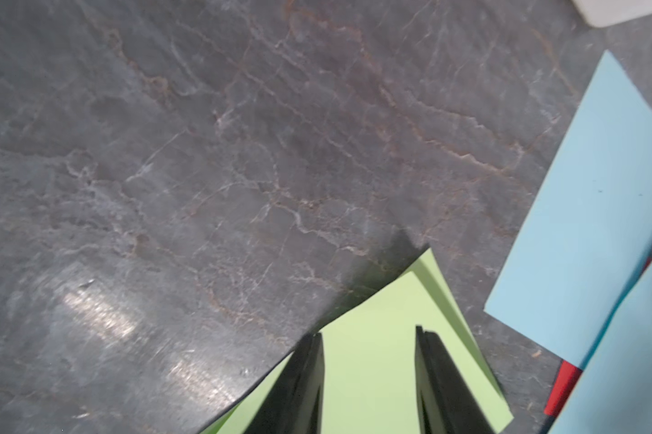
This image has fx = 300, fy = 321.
Input: If I'm looking through this camera, how far away is the light blue sheet at <588, 231> in mm? No need to be exact. Answer in a sentence.
Output: The photo places the light blue sheet at <588, 231> at a depth of 243 mm.
Input: Which way, and how far, should the hand shift sideways to be centered on the light blue sheet at <588, 231> in mm? No need to be exact. Answer in a sentence.
Output: Relative to the jaws, the side-to-side position of the light blue sheet at <588, 231> is 179 mm to the right.
